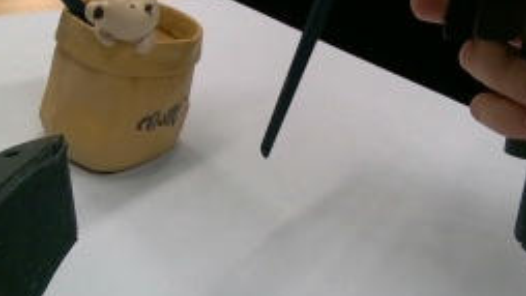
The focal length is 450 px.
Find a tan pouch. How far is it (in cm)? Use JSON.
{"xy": [119, 90], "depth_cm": 22.3}
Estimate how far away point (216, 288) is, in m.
0.204
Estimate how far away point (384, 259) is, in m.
0.252
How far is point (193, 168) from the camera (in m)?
0.275
